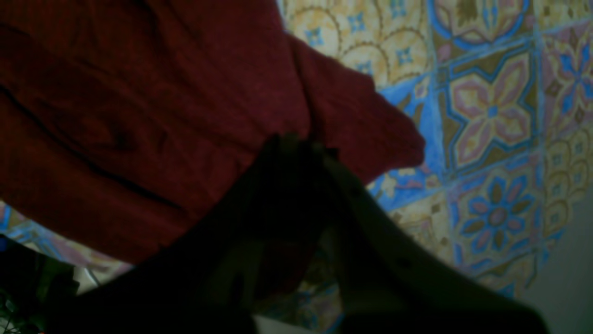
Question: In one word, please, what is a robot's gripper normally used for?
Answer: Grasping

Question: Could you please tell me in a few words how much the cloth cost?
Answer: The photo can't show that.

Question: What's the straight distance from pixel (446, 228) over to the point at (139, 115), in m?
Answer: 0.232 meters

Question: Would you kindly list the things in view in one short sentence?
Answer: A dark red cloth lies on a colorful patterned tile-like surface, with a dark gripper in front.

